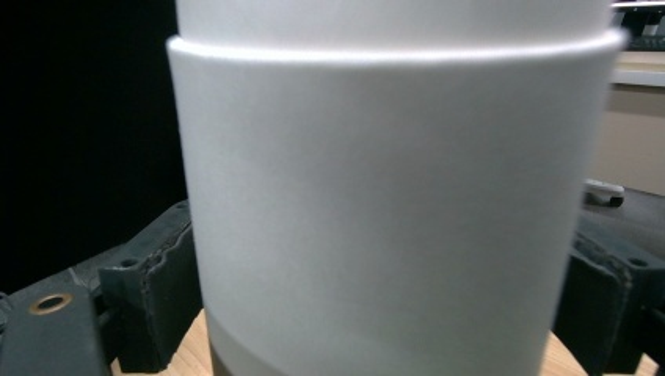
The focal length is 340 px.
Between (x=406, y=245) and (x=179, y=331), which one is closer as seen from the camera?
(x=406, y=245)

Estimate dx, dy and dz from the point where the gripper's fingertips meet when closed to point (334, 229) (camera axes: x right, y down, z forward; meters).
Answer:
(-0.009, -0.003, -0.065)

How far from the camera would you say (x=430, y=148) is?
0.042m

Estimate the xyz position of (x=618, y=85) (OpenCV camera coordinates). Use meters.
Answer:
(0.917, -0.331, 1.077)

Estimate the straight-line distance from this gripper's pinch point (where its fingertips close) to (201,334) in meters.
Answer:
0.395

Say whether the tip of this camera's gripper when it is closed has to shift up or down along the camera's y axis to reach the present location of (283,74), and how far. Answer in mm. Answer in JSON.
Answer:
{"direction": "up", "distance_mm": 22}

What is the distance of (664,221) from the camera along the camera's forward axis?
1.468 meters

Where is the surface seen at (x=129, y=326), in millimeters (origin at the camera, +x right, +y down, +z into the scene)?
(-40, 27, 67)

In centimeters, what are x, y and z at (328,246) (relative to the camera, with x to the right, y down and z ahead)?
(0.0, 0.8, 4.8)

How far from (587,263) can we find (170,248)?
8.6cm

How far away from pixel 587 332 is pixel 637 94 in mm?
1377

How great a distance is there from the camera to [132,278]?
0.063 m

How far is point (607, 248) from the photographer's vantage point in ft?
0.222

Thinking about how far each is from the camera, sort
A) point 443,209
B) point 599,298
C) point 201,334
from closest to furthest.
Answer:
point 443,209, point 599,298, point 201,334

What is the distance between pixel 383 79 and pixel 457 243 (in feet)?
0.080

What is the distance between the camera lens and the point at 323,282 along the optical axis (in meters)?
0.050

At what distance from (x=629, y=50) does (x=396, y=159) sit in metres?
1.664

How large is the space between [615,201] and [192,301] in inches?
81.92

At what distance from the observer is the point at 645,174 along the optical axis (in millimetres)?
1124

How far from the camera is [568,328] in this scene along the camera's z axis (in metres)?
0.074

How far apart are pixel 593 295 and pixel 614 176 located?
4.808ft

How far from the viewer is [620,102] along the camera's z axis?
1.092m

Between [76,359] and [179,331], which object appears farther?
[179,331]

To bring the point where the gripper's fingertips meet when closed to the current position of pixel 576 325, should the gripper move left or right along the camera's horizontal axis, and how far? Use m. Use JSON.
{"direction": "right", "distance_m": 0.044}

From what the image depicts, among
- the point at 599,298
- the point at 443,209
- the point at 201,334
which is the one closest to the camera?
the point at 443,209

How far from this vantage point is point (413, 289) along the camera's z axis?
0.049 meters
